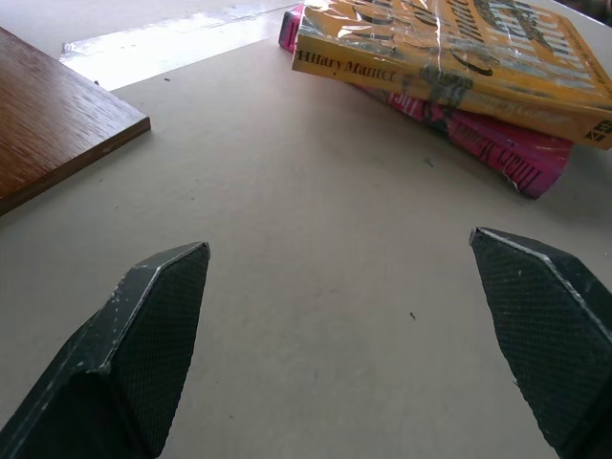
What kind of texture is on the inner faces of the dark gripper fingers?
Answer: Fine ridges
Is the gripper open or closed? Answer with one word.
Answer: Open
How far does the camera sit from the book near (420, 80), in centimeters? Number only.
Answer: 22.6
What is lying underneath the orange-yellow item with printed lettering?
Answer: A bright pink item with lettering on it lies underneath.
Work out whether the surface at (330, 350) or the surface at (83, 40) is the more distant one.
Answer: surface at (83, 40)
